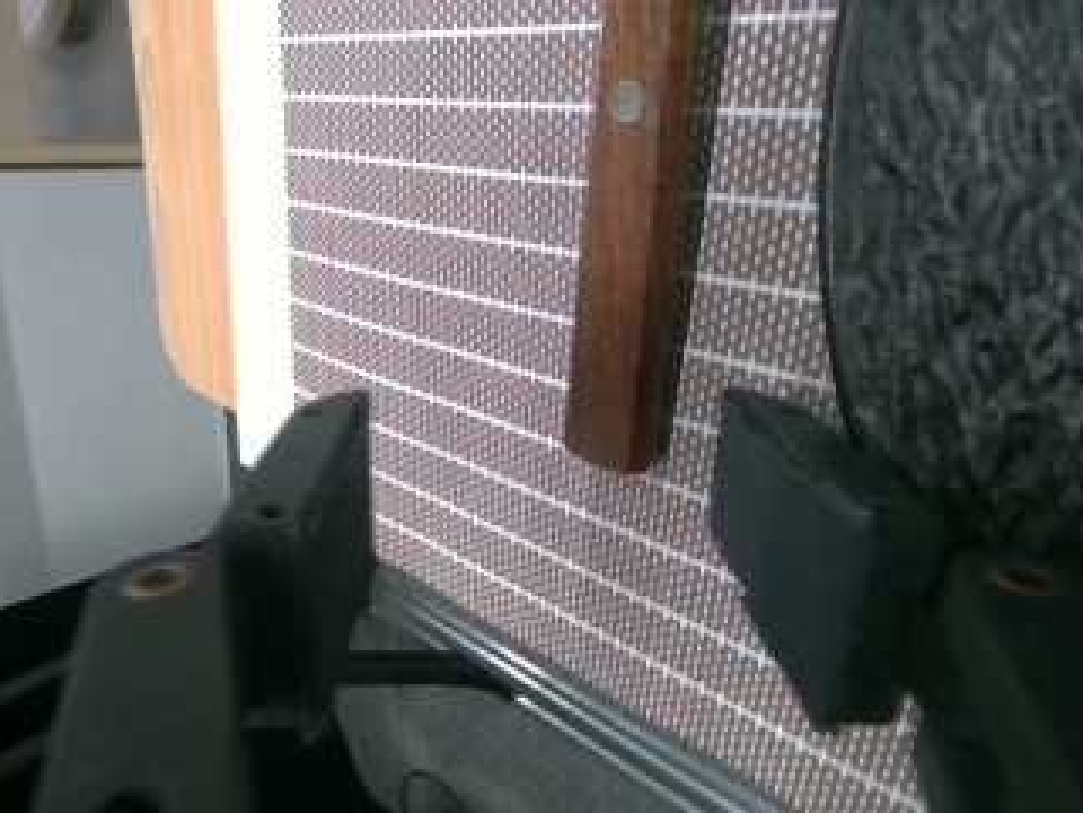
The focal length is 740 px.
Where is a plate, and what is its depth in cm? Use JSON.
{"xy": [1037, 286], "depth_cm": 7.5}
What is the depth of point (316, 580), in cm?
7.5
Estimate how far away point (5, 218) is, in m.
1.036
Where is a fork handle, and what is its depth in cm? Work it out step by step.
Position in the image: (627, 255)
Opposite edges: (585, 229), (679, 237)
Size in pixels = sqrt((679 - 585)^2 + (237 - 229)^2) = 94 px
Real size: about 1.5 cm
Distance = focal length * real size / size in pixels = 740 * 1.5 / 94 = 11.8 cm
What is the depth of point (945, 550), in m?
0.068
